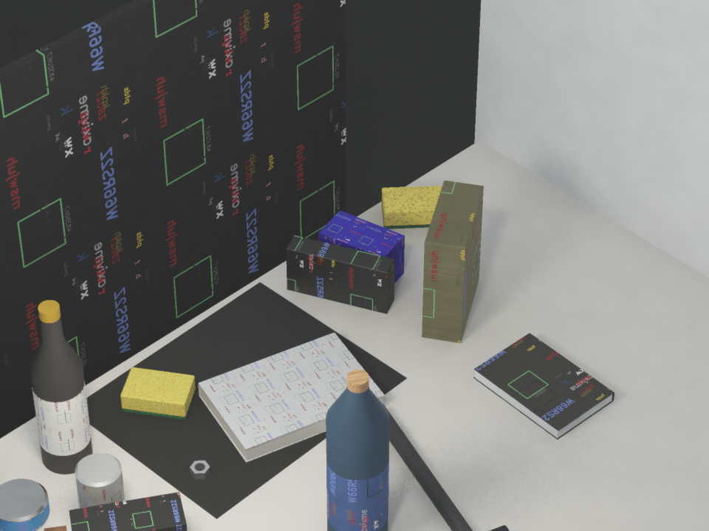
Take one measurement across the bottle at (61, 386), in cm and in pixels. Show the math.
Physical size: about 7.5 cm
Edge pixels: (32, 390), (84, 383)
Size in the image = sqrt((84 - 32)^2 + (390 - 383)^2) = 52 px
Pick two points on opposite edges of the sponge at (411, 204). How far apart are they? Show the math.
Physical size: about 7.2 cm
Edge pixels: (411, 186), (412, 227)
Size in the image = sqrt((412 - 411)^2 + (227 - 186)^2) = 41 px
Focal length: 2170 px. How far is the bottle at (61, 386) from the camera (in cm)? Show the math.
Depth = focal length * physical size / size in the image = 2170 * 7.5 / 52 = 313.0 cm
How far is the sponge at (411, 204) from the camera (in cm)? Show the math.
Depth = focal length * physical size / size in the image = 2170 * 7.2 / 41 = 381.1 cm
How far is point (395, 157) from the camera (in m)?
4.82
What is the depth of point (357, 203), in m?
4.70
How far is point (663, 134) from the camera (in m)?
3.46
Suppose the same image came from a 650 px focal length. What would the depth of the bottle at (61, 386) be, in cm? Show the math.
Depth = focal length * physical size / size in the image = 650 * 7.5 / 52 = 93.8 cm
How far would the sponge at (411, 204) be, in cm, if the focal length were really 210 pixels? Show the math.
Depth = focal length * physical size / size in the image = 210 * 7.2 / 41 = 36.9 cm
